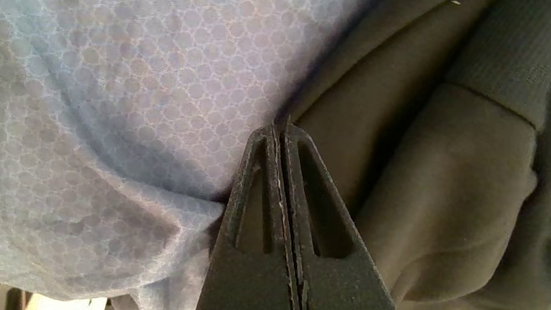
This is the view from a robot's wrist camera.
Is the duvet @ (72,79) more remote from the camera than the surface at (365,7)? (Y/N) N
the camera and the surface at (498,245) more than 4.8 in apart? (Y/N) Y
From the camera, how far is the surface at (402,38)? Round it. Maybe 16 cm.
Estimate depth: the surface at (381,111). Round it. Estimated at 17 cm.
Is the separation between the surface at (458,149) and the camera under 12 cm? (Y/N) N
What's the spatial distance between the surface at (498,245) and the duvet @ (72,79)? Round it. Around 19 cm, point to point.
